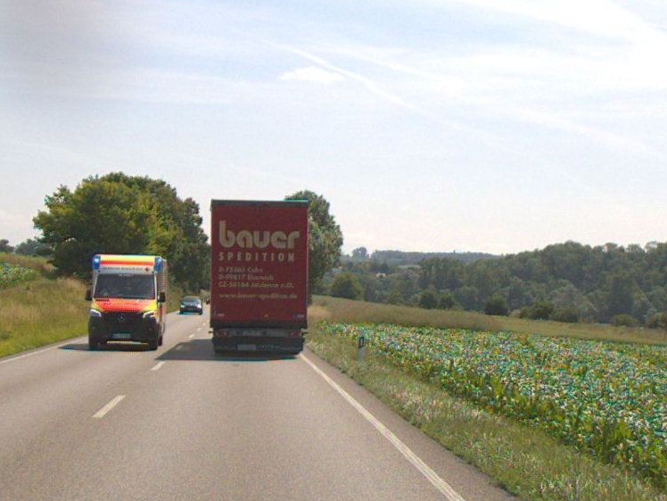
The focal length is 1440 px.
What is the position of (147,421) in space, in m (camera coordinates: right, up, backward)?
(-2.30, -2.01, -17.75)

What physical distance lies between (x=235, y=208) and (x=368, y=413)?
1790 centimetres

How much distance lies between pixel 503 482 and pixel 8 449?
5.27 metres

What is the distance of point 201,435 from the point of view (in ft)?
52.1

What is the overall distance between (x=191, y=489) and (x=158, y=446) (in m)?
3.24

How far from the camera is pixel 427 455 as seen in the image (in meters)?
14.4

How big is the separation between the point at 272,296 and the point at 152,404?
16818mm

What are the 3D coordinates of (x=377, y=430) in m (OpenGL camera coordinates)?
(0.51, -2.02, -16.89)

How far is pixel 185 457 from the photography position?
13.8 m

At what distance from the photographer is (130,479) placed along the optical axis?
12.1m

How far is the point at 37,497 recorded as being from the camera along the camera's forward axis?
1089 cm

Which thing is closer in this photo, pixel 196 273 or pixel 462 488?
pixel 462 488

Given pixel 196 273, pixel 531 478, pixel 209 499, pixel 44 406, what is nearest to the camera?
pixel 209 499

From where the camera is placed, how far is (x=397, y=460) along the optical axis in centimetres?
1380

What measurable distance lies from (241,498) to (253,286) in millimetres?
25952

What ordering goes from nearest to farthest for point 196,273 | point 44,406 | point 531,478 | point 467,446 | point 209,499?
point 209,499
point 531,478
point 467,446
point 44,406
point 196,273

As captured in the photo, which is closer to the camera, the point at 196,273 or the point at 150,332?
the point at 196,273

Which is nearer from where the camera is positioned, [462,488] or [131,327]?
[462,488]

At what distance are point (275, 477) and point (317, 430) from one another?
453cm

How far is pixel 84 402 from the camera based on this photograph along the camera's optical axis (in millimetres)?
20849

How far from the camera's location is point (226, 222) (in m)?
36.9

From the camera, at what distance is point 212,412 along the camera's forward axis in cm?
1928

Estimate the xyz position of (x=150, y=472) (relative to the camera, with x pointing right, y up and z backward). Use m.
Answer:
(-1.60, -1.85, -12.51)
